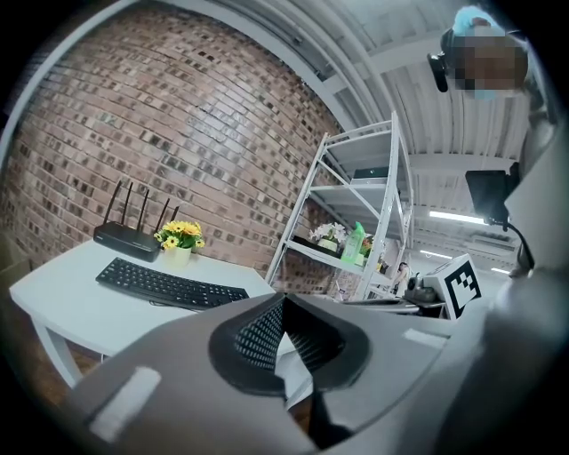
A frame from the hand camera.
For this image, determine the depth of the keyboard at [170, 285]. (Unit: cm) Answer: 27.8 cm
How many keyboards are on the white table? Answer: There is one keyboard on the table.
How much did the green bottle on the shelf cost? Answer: I can't tell its price from the photo.
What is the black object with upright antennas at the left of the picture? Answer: It is a black Wi-Fi router.
